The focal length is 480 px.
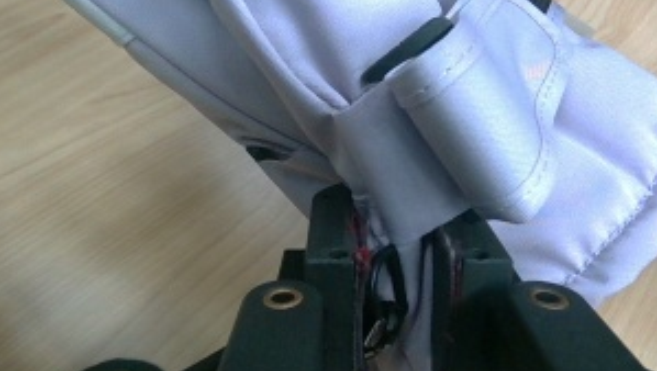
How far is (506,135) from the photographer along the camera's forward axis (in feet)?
0.261

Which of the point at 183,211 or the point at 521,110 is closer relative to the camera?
the point at 521,110

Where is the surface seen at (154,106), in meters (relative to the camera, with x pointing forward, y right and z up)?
(0.250, -0.090, 0.041)

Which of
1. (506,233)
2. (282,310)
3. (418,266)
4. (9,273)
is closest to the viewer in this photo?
(282,310)

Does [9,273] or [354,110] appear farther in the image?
[9,273]

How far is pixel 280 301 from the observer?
0.073m

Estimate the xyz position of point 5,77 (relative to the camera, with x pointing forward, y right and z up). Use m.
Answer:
(0.243, -0.161, 0.054)

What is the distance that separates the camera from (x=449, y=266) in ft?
0.262

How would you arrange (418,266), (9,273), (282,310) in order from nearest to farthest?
1. (282,310)
2. (418,266)
3. (9,273)

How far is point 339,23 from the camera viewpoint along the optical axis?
84 mm

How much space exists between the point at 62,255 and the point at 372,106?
0.178 m

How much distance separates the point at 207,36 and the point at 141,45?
0.046 ft

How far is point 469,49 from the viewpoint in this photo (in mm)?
78

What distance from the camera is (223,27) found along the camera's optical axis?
0.096 m

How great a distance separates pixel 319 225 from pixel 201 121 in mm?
181

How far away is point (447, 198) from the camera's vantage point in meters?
0.087

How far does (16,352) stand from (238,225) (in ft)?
0.331

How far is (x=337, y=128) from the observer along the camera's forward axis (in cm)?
8.6

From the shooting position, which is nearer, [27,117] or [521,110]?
[521,110]

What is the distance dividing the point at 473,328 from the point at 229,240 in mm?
160

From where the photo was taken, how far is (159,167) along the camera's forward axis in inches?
9.20

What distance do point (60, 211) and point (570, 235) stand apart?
20.5cm

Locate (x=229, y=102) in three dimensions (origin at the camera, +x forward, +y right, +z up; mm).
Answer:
(100, -20, 17)
